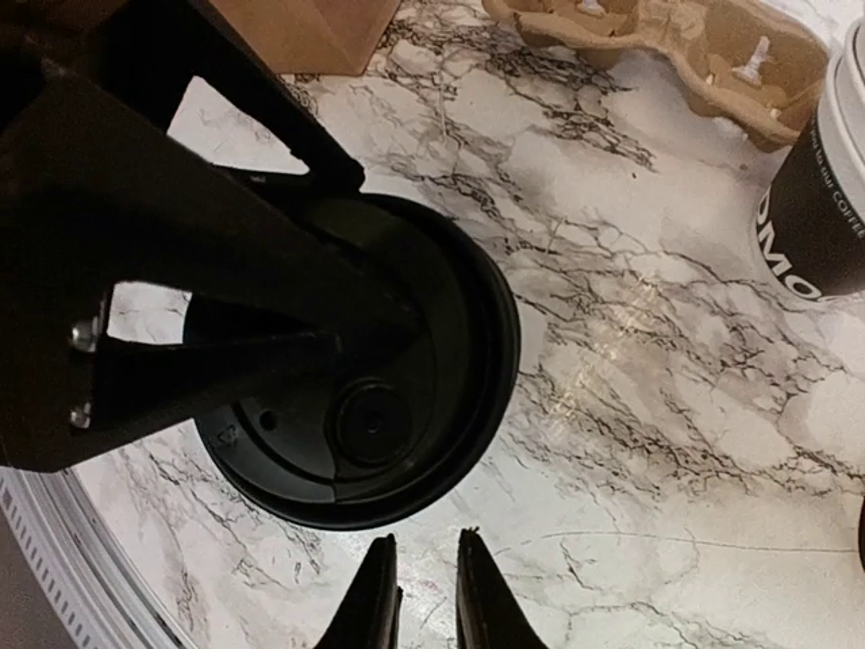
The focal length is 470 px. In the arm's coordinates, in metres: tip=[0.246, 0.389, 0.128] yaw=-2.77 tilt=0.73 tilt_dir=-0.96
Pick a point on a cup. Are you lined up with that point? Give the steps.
Cup: pixel (808, 226)
Where the gripper would land if lowered vertically: (478, 494)
Gap right in the picture ≈ 0.146 m
Gap up in the picture ≈ 0.096 m
Picture right, in the arm's axes = (cos(yaw), sin(yaw)) = (cos(-2.77), sin(-2.77)) = (-0.932, -0.363)
Picture up, in the arm's axes = (-sin(yaw), cos(yaw)) = (0.363, -0.932)
Move = gap right × picture right + gap up × picture up = 0.146 × (-0.932, -0.363) + 0.096 × (0.363, -0.932) = (-0.101, -0.142) m
Target = tip + move = (0.246, 0.389) + (-0.101, -0.142) = (0.145, 0.247) m
Distance to move = √((-0.101)² + (-0.142)²) = 0.174 m
Lined up (within 0.02 m)? 0.174 ≥ 0.02, so no
